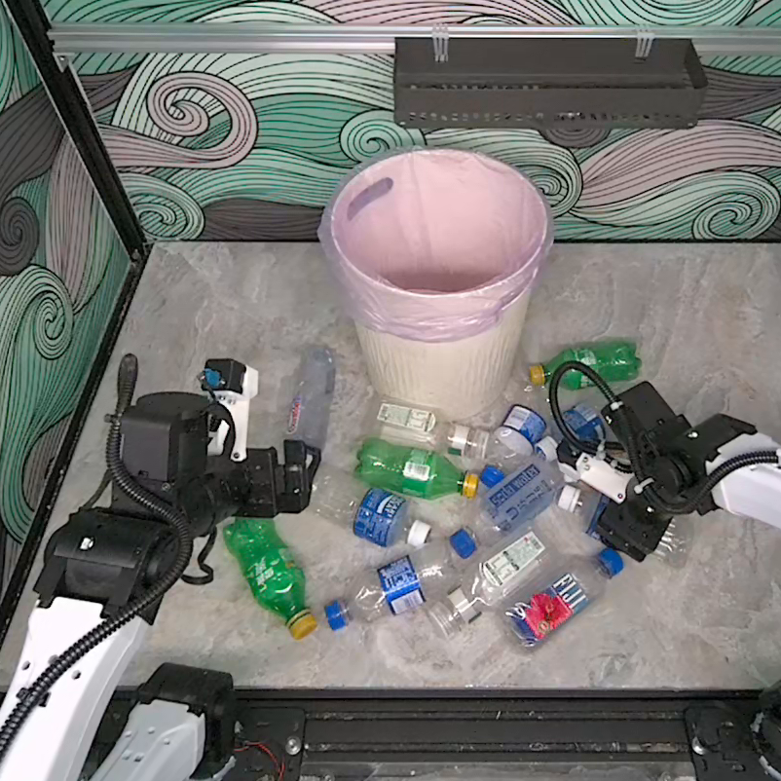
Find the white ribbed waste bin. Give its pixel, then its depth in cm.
(429, 380), 91.8 cm
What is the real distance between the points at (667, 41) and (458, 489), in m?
0.655
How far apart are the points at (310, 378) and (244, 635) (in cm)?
34.2
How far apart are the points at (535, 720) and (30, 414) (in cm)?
76.0
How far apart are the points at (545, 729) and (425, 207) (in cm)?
65.1
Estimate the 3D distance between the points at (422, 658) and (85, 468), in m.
0.525
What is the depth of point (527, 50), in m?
0.955
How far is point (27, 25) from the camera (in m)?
0.935
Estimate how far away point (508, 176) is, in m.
0.913
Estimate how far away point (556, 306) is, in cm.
115.3
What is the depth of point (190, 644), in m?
0.818
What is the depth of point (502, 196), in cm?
93.6
